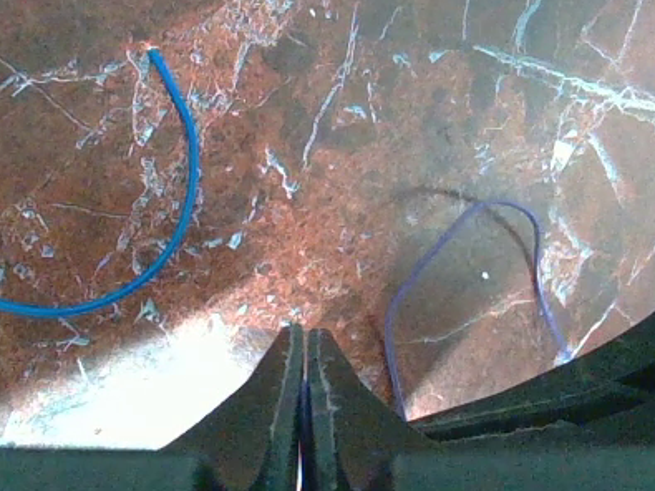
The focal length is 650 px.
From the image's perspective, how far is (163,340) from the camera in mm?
153

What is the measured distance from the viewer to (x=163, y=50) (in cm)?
14.2

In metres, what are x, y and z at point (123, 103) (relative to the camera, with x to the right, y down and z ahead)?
(-0.044, -0.030, 0.139)

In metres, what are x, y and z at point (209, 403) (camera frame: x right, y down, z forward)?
(-0.030, 0.040, 0.164)

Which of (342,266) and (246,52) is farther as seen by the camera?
(342,266)

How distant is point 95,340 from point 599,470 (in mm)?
129

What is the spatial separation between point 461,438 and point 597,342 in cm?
11.5

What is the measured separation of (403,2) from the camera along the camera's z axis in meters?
0.176

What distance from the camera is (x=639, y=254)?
26.4cm

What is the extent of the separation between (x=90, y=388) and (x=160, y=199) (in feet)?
0.150

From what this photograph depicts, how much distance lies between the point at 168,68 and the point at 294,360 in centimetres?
7.1

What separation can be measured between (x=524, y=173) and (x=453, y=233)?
0.116 feet

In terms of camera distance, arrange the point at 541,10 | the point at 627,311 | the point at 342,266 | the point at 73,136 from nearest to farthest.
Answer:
1. the point at 73,136
2. the point at 342,266
3. the point at 541,10
4. the point at 627,311

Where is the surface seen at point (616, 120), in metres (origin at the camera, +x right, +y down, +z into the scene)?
(0.105, -0.046, 0.239)

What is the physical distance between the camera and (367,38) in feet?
0.563

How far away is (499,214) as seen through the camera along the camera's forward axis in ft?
0.697

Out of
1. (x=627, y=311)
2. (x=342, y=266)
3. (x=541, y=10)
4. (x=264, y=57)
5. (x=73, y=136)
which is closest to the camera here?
(x=73, y=136)

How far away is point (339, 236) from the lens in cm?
17.7

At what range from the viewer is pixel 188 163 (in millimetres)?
149

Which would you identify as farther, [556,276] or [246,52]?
[556,276]

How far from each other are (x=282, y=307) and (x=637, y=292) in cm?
17.0

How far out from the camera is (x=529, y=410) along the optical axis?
6.02 inches

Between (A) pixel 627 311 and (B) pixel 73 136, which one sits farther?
(A) pixel 627 311
